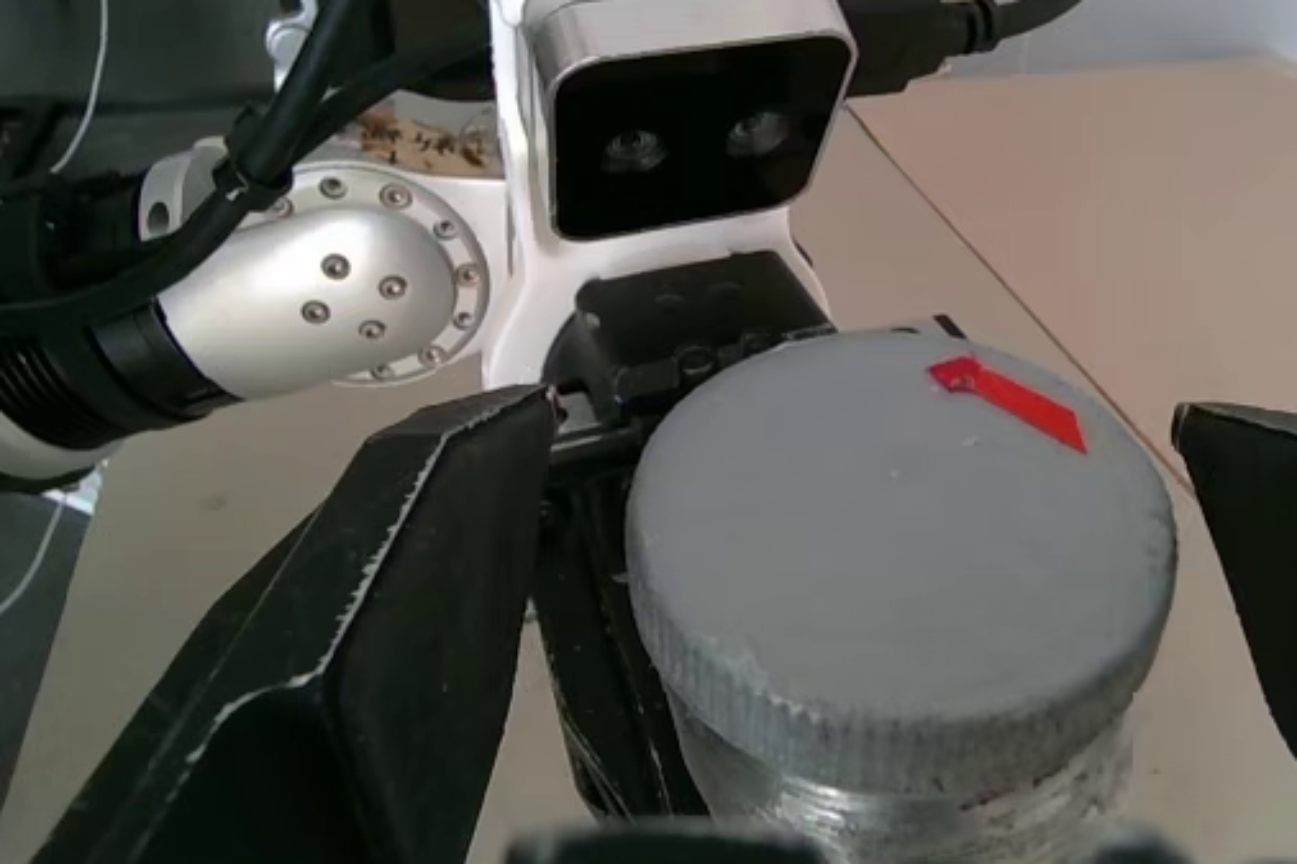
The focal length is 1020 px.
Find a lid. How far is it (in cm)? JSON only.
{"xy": [900, 580], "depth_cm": 8.4}
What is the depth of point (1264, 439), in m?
0.085
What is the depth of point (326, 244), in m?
0.209
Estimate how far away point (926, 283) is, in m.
0.536
